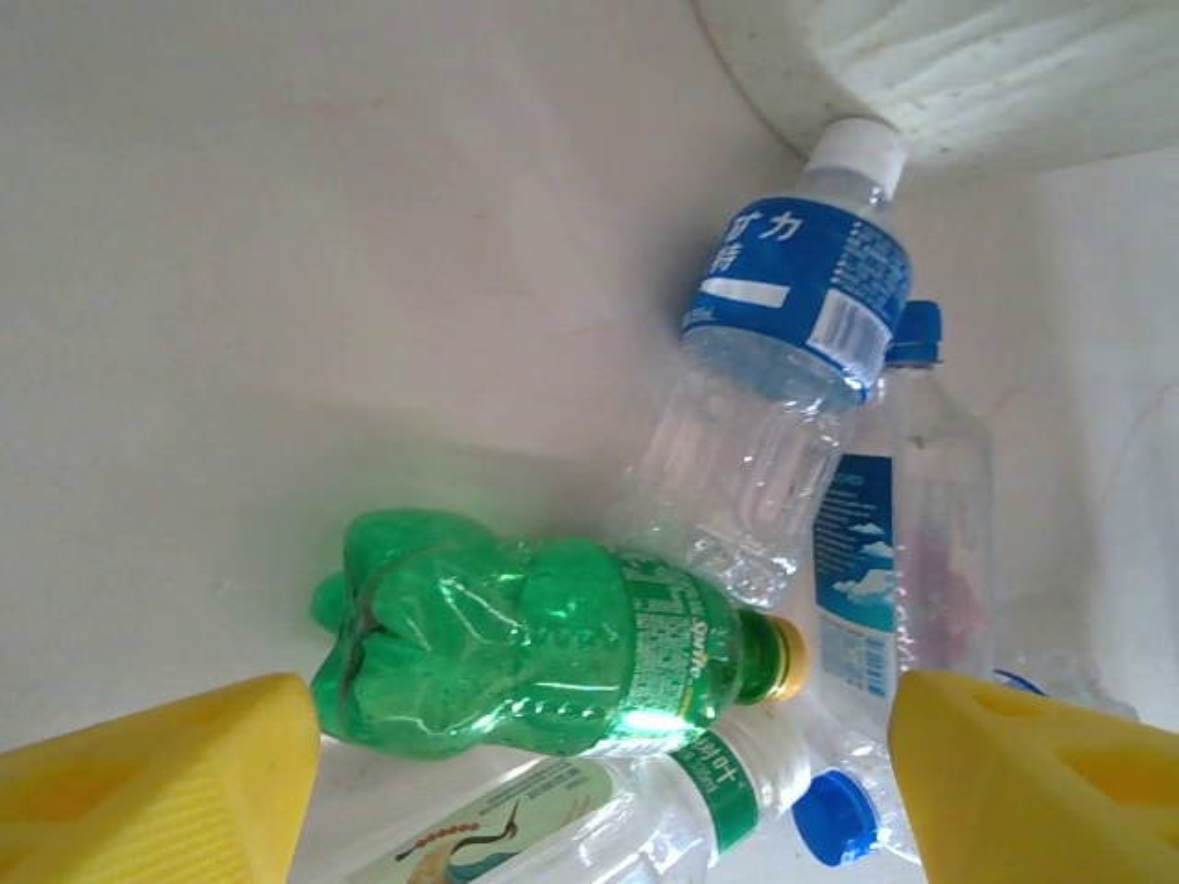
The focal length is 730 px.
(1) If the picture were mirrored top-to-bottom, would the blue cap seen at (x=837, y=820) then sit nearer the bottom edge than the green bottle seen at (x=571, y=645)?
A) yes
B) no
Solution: B
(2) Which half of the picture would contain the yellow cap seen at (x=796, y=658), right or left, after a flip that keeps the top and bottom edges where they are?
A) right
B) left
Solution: B
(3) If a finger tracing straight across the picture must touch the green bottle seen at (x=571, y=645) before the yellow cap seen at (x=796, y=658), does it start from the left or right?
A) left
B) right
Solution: A
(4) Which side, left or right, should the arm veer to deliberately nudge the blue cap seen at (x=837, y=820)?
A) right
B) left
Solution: A
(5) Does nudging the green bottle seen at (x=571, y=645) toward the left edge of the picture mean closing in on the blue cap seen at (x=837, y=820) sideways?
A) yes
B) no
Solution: B
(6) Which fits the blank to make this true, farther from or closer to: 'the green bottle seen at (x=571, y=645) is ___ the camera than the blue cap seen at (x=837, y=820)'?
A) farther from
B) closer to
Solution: B
